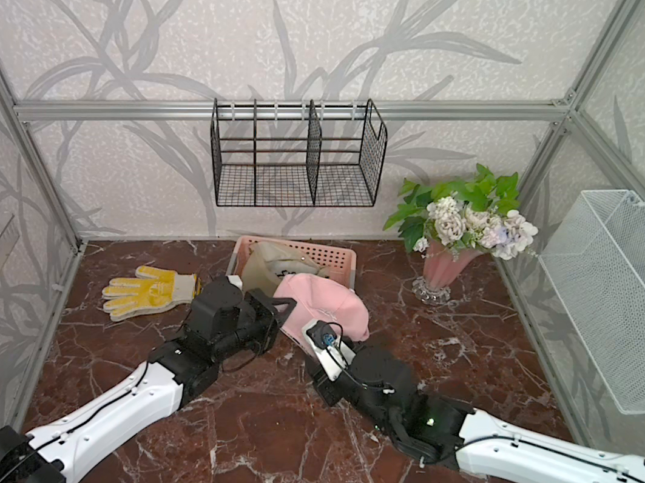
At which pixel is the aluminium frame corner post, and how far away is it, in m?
(541, 164), 1.057 m
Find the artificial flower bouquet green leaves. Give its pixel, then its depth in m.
(451, 216), 0.855 m
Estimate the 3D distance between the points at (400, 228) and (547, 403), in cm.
48.0
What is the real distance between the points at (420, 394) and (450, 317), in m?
0.519
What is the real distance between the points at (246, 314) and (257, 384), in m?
0.315
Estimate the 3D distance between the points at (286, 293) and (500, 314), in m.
0.600
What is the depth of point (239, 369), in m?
0.712
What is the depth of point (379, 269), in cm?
118.0
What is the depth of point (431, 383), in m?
0.963
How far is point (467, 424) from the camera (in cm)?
54.7
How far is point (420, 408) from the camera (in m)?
0.613
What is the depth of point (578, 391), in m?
0.975
